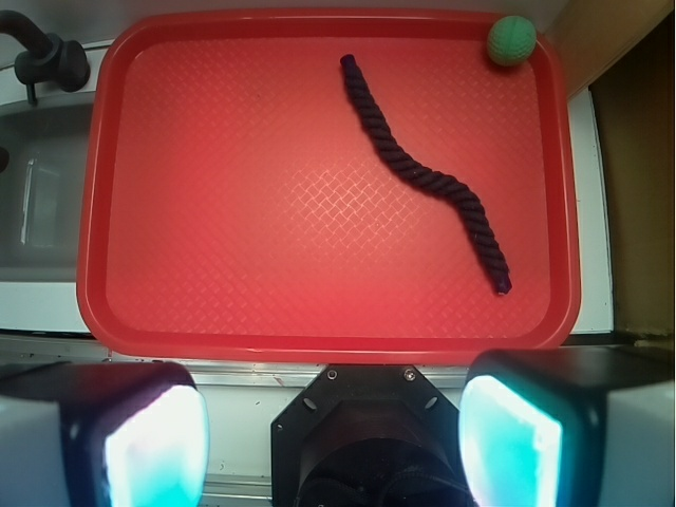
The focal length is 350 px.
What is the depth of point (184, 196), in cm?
30.0
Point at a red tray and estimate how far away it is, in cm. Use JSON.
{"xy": [212, 329], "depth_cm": 28.8}
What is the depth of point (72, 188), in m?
0.309
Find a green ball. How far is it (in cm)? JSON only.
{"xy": [512, 40], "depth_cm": 27.2}
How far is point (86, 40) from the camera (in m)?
0.323
